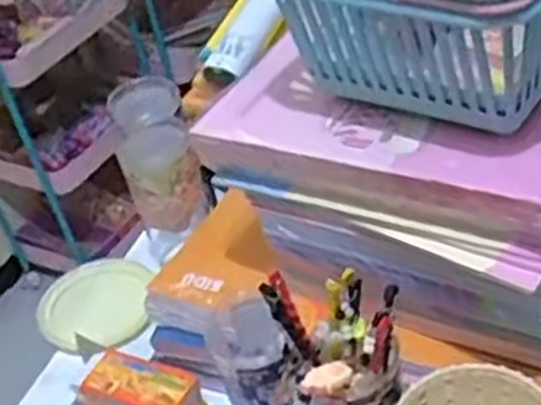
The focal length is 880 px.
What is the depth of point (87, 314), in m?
0.629
